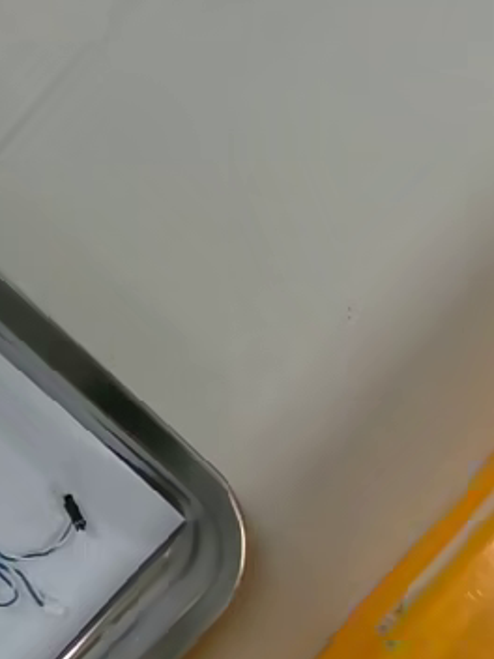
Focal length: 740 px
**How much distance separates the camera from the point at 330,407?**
~292mm

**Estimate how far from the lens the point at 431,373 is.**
~298mm

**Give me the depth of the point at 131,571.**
~279mm

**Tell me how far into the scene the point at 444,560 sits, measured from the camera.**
~243mm

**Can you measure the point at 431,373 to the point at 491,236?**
~58mm

